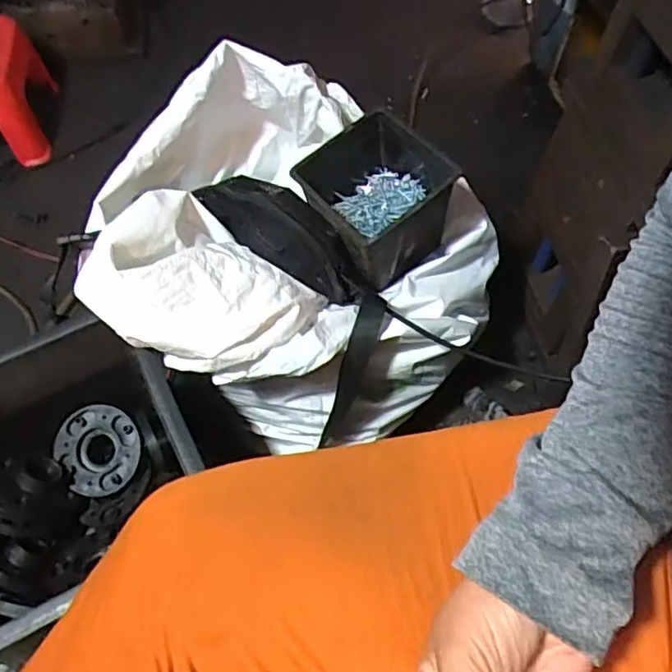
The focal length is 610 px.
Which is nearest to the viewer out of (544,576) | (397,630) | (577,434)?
(544,576)

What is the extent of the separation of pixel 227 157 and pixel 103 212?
179 millimetres

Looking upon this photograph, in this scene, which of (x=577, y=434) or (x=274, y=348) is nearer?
(x=577, y=434)

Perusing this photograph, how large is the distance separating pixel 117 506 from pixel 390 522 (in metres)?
0.410

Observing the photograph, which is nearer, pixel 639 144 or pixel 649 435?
pixel 649 435

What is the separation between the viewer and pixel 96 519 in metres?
0.658

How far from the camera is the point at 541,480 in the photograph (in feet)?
1.008

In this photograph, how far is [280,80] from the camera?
63.7 cm

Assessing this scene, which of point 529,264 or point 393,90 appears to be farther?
point 393,90

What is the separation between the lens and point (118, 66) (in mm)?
1283

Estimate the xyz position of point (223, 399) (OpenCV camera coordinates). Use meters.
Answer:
(-0.128, 0.072, 0.694)

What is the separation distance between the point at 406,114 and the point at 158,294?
842 millimetres

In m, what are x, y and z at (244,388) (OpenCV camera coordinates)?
(-0.098, 0.056, 0.656)

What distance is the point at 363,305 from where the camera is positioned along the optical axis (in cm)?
63.2

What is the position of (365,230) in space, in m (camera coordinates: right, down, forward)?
(0.032, -0.111, 0.643)

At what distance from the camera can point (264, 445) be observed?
0.714m

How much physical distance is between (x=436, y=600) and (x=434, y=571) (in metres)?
0.016

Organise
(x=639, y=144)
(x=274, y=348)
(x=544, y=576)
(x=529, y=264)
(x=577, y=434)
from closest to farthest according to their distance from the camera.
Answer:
(x=544, y=576)
(x=577, y=434)
(x=274, y=348)
(x=639, y=144)
(x=529, y=264)

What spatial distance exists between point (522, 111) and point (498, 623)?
112.5cm

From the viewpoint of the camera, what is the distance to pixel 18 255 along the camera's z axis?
0.975 m

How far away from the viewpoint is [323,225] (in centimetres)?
62.4

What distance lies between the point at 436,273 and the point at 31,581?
511 mm

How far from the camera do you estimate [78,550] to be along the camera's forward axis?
0.626 m
